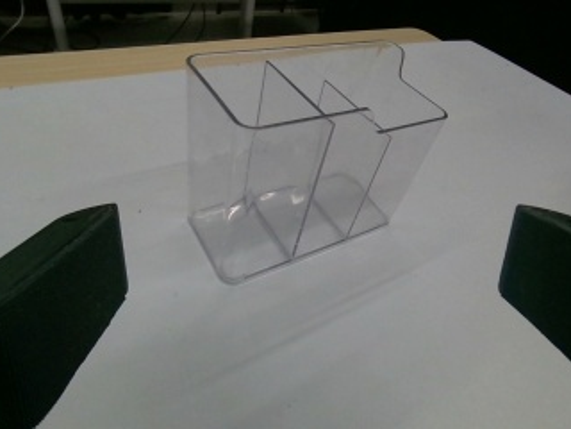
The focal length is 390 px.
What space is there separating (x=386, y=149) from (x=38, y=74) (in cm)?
33.4

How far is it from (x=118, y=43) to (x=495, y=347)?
1.89 metres

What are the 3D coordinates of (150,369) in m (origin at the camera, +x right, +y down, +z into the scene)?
(-0.060, 0.069, 0.173)

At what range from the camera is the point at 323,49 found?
21.2 cm

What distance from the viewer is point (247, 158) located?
0.494 feet

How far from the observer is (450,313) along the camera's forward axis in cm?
22.3

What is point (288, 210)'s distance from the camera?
7.44 inches

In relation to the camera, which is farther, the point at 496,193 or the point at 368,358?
the point at 496,193

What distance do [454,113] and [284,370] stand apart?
32.9cm

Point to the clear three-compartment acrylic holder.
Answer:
(311,152)

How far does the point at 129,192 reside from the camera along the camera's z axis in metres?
0.24

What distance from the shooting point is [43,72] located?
0.36m

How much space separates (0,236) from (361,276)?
0.20 metres

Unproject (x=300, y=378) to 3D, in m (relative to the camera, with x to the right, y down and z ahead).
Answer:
(0.007, 0.077, 0.182)

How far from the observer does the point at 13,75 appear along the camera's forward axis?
13.64 inches

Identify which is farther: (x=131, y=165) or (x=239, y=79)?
(x=131, y=165)

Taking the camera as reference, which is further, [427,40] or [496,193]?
[427,40]

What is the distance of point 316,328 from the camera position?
0.661ft
